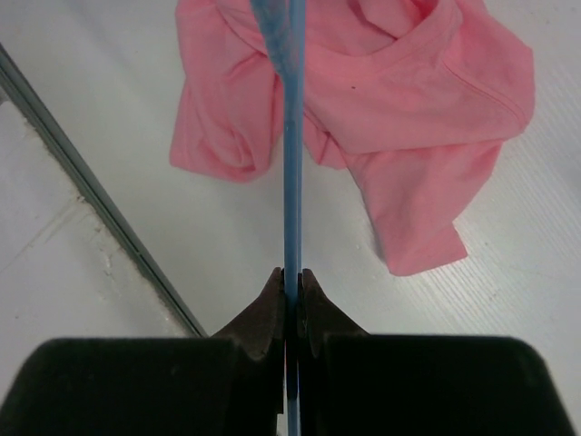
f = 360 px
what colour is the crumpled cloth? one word Pink
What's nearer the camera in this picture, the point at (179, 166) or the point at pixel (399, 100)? The point at pixel (399, 100)
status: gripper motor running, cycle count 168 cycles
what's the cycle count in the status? 168 cycles
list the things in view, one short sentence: Pink fabric, a long blue strip, black gripper fingers, a pale surface and a dark grey strip along the left.
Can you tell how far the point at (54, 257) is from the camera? 14.3 inches
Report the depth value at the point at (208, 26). 11.8 inches
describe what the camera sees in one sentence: A black gripper holds a thin blue strip over a pale surface, with a crumpled pink garment lying beyond it.
